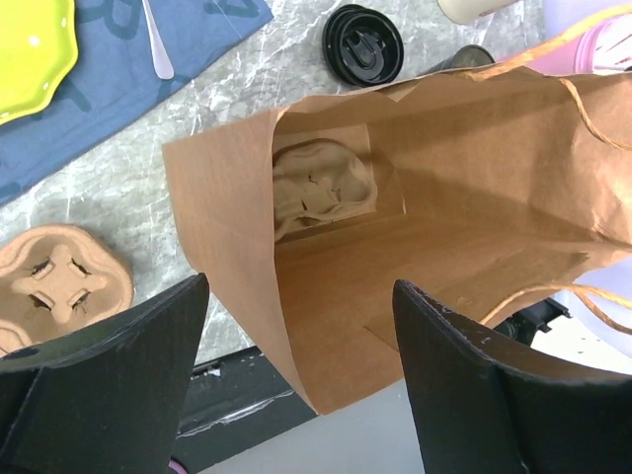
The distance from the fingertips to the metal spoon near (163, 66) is 33.8 cm.
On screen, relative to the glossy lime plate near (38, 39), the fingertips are lower.
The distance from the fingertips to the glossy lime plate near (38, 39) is 35.1 cm.
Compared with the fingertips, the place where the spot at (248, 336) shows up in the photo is lower.
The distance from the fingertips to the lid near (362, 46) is 40.6 cm.
